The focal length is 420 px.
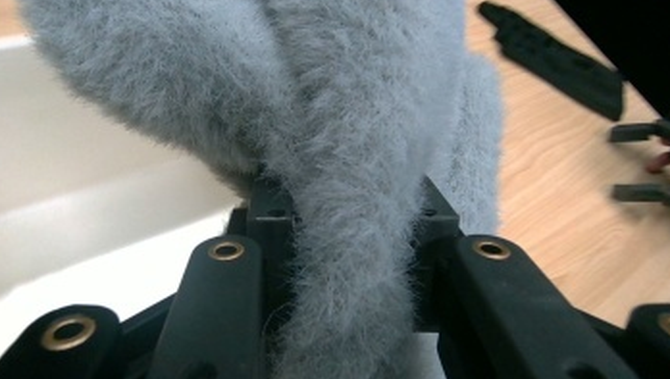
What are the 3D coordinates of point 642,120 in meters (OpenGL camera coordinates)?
(0.413, 0.093, -0.591)

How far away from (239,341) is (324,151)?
0.151 feet

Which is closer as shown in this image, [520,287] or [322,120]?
[520,287]

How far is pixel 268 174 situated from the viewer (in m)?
0.098

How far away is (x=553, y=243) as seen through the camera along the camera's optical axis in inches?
17.03

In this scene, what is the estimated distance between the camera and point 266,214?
0.085 metres

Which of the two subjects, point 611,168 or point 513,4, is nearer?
point 611,168

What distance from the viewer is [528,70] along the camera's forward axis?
21.84 inches

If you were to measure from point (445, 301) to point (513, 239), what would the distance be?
36.8 centimetres

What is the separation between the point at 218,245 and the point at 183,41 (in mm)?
45

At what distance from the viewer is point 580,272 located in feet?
1.402

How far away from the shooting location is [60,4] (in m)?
0.083

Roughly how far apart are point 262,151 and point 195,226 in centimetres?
23.5

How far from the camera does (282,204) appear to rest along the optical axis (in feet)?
0.294

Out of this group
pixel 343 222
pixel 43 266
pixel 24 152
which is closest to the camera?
pixel 343 222

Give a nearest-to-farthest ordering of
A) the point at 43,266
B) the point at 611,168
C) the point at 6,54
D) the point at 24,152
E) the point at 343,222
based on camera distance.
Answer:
the point at 343,222 → the point at 6,54 → the point at 24,152 → the point at 43,266 → the point at 611,168

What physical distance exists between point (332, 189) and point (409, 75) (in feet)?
0.102

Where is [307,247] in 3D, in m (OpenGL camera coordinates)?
(-0.006, -0.012, -0.086)

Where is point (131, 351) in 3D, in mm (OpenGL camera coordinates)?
(-32, -25, -62)

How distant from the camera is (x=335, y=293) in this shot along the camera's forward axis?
0.272ft

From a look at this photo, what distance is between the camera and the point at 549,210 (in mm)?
452

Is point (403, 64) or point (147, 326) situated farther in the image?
point (403, 64)

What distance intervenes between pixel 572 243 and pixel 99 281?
0.437 metres
